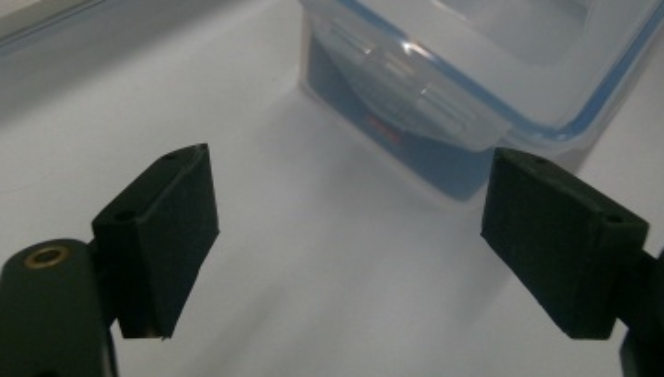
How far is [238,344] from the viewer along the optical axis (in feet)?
0.48

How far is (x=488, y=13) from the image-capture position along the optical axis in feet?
0.84

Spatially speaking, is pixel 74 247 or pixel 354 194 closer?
pixel 74 247

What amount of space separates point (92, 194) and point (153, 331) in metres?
0.11

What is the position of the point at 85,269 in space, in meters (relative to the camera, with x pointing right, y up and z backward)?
(-0.042, -0.014, -0.067)

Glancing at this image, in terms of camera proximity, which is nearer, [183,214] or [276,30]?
[183,214]

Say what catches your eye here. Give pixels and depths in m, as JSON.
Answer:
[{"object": "box", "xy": [475, 63], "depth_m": 0.234}]

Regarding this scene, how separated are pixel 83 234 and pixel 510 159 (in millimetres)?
156

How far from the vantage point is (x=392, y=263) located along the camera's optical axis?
0.17 metres

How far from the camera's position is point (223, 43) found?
8.46 inches

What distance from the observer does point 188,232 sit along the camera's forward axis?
0.09 metres

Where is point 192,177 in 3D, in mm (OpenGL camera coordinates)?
(-32, 3, -90)

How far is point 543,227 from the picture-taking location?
0.09 meters

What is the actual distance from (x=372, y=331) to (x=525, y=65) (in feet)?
0.60

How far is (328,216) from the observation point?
0.576 ft

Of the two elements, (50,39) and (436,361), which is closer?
(436,361)

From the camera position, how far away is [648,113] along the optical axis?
9.25 inches

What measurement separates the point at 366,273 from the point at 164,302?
101mm
